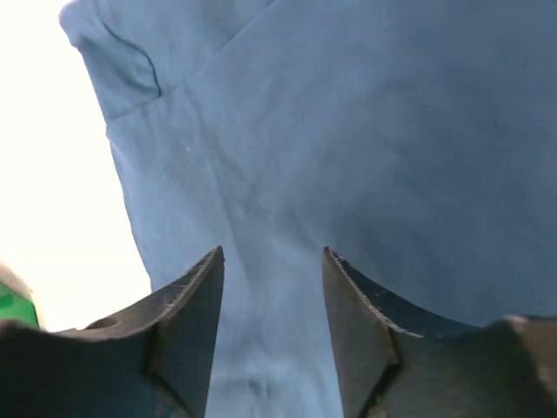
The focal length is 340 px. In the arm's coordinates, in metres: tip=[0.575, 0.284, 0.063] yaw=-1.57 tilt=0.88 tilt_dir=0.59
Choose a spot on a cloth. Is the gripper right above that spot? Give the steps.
Cloth: at (381, 131)
Spot straight below the gripper: (304, 242)
Gap right in the picture ~ 0.037 m
Gap up in the picture ~ 0.053 m
Picture right, in the arm's axes = (cos(yaw), sin(yaw)) = (cos(-1.57), sin(-1.57)) = (0.001, -1.000)
Picture up, in the arm's axes = (-sin(yaw), cos(yaw)) = (1.000, 0.001)
Move = gap right * picture right + gap up * picture up = 0.037 * (0.001, -1.000) + 0.053 * (1.000, 0.001) = (0.053, -0.037) m
Target = tip + move = (0.575, 0.284) + (0.053, -0.037) = (0.628, 0.247) m
Distance to move = sqrt(0.053**2 + (-0.037)**2) = 0.065 m
Lined up (within 0.02 m)? 0.065 >= 0.02, so no
